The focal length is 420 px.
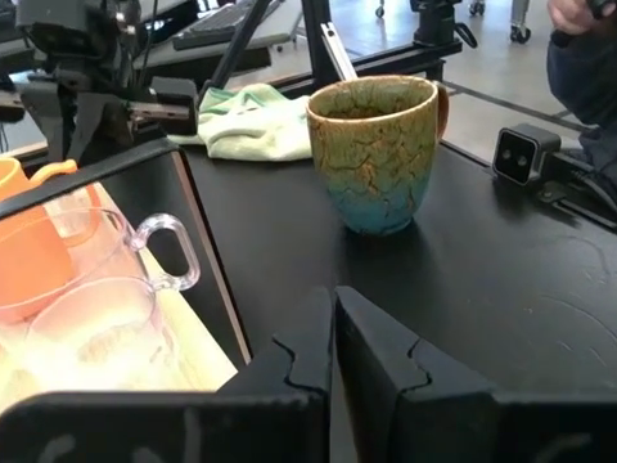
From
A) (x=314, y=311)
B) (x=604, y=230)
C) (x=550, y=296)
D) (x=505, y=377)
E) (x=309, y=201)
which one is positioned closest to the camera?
(x=314, y=311)

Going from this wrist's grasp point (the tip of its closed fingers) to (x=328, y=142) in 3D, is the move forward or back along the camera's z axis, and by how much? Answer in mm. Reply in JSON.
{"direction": "forward", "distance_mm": 199}

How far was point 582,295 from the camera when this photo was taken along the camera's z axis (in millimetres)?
281

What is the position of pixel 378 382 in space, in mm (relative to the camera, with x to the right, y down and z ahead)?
(12, 25, 69)

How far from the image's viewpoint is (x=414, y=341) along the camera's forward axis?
74 millimetres

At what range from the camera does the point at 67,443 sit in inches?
1.38

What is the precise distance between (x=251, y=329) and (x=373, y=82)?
0.231m

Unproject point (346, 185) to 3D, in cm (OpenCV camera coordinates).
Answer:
(2.9, -3.6, 32.6)

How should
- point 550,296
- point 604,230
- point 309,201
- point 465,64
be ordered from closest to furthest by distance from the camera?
point 550,296 < point 604,230 < point 309,201 < point 465,64

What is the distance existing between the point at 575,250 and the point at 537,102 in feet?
8.988

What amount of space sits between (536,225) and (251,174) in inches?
12.02

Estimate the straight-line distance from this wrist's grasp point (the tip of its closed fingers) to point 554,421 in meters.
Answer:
0.075

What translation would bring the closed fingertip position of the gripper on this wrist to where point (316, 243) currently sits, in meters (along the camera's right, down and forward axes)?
(0.001, -0.009, 0.258)

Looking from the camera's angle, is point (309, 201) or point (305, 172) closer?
point (309, 201)

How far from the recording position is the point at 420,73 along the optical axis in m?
0.806

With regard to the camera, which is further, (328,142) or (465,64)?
(465,64)

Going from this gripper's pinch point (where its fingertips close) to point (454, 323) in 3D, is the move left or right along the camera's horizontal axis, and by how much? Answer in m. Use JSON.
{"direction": "right", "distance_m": 0.090}

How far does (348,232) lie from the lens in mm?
376

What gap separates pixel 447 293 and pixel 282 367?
258mm

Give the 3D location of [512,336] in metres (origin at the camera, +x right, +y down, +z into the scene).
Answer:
(0.127, 0.065, 0.262)

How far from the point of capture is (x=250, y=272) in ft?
1.140

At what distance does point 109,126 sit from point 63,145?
38mm

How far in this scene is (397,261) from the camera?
1.096ft

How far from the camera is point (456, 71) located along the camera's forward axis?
130.68 inches

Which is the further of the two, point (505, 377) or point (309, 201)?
point (309, 201)

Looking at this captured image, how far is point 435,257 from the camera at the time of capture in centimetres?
33.2

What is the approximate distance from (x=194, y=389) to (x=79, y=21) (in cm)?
25.6
